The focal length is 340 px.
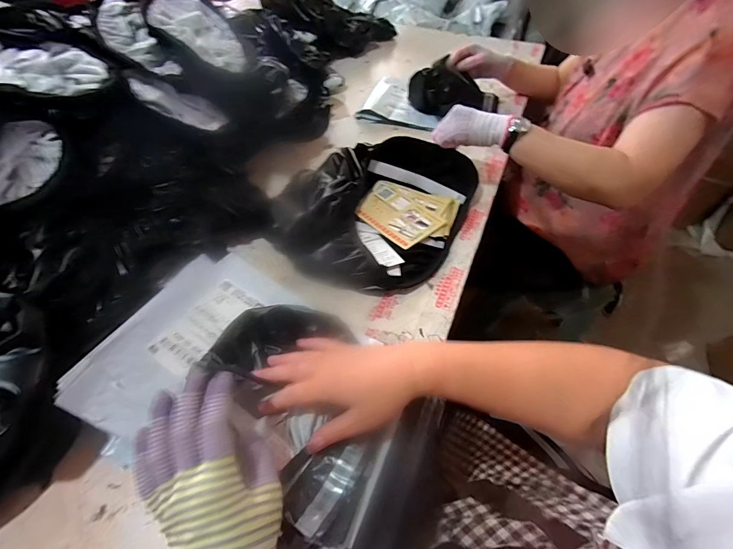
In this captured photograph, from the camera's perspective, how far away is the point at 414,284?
0.501 m

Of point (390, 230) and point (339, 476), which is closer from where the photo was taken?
point (339, 476)

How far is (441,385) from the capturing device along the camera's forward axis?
0.311 meters

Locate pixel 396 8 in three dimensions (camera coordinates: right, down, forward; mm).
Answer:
(128, -1123, 1429)

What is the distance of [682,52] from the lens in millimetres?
484

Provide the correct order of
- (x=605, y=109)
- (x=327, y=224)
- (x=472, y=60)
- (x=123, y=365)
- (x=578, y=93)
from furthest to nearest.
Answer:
(x=472, y=60) → (x=578, y=93) → (x=605, y=109) → (x=327, y=224) → (x=123, y=365)

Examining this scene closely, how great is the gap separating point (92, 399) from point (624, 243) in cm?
91.5

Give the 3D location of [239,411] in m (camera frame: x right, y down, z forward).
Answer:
(-0.131, 0.141, 0.349)

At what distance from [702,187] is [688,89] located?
1.541m

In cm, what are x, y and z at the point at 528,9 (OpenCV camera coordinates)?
(65.7, -107.5, 137.5)

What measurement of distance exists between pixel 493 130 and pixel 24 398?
0.666 metres

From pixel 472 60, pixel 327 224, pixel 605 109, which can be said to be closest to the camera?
pixel 327 224

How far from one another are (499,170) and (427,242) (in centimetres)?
26.7

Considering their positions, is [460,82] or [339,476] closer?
[339,476]

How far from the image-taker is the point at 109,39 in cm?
47.4

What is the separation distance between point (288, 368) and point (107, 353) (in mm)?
193

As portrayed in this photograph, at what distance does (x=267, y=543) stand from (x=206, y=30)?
69.9cm

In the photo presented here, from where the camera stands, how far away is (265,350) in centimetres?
40.8

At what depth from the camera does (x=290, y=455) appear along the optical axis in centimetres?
33.8

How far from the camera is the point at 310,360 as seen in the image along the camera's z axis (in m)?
0.366

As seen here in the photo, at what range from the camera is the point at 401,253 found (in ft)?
1.684

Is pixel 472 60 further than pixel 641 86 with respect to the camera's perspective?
Yes

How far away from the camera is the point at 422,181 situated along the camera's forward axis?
24.50 inches
